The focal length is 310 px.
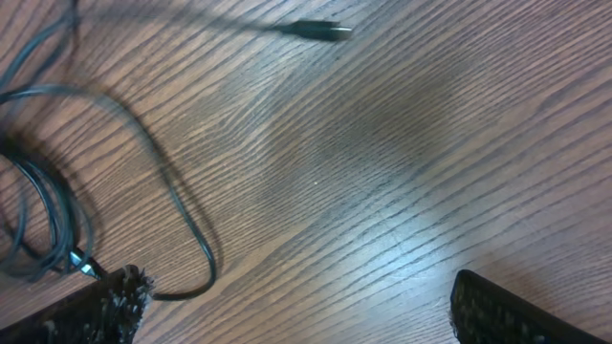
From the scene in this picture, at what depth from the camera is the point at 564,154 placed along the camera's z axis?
18.3 centimetres

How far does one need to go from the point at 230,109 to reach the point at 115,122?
0.09 meters

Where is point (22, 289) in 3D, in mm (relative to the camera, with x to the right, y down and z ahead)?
(-261, 110, 286)

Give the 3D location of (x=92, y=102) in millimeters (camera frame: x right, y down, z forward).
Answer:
(-146, -47, 213)

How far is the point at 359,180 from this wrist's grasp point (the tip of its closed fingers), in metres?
0.12

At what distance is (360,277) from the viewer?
232mm

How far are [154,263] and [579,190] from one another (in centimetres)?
30.6

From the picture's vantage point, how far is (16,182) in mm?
245

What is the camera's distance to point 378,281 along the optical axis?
9.09 inches

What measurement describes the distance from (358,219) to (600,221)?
150 mm

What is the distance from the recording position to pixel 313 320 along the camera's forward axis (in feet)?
0.83

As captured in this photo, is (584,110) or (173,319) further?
(173,319)

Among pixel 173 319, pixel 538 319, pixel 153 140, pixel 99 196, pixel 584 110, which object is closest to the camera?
pixel 538 319

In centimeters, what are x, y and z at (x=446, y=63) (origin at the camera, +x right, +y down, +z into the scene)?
(8.1, -6.1, 17.5)

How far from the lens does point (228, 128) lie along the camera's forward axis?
0.21 meters

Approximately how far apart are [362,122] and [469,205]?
90 millimetres

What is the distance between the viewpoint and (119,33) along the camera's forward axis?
7.66 inches

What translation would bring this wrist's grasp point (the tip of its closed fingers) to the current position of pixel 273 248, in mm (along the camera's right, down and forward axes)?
(-22, 24, 139)

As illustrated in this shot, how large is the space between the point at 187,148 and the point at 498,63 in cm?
19.9

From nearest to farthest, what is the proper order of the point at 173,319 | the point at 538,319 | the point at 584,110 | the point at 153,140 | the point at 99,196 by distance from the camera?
1. the point at 538,319
2. the point at 584,110
3. the point at 153,140
4. the point at 99,196
5. the point at 173,319

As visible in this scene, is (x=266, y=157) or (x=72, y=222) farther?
(x=72, y=222)

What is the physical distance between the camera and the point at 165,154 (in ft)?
0.72

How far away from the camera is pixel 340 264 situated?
9.06 inches

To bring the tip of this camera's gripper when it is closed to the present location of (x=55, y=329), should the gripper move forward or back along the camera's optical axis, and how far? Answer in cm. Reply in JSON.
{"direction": "back", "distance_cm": 3.4}

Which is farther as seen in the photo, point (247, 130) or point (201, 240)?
point (201, 240)

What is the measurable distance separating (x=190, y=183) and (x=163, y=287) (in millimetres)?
103

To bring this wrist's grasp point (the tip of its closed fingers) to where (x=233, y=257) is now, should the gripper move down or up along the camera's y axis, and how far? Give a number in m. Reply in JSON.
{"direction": "down", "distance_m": 0.033}
